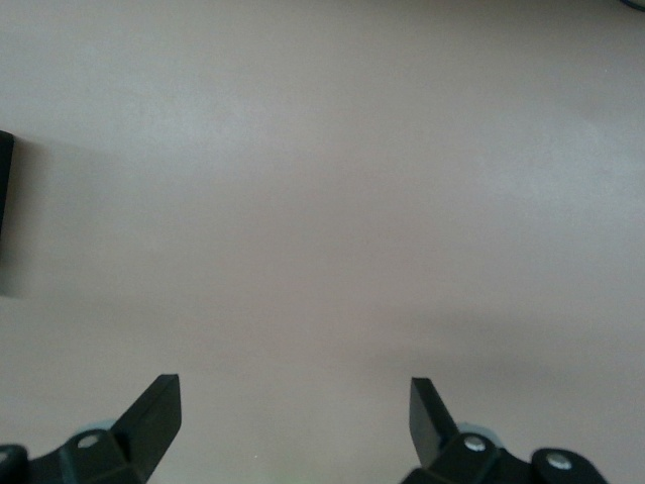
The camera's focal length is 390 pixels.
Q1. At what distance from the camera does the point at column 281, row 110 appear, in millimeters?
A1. It's about 590 millimeters away.

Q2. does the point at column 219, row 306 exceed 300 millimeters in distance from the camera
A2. yes

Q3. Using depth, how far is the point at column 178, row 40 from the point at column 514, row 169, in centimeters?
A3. My estimate is 54.2 centimeters.

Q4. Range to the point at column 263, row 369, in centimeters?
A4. Approximately 63.4 centimeters.

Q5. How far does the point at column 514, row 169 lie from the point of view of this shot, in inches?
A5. Maybe 23.1 inches.

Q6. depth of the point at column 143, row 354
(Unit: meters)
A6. Depth: 0.638 meters.

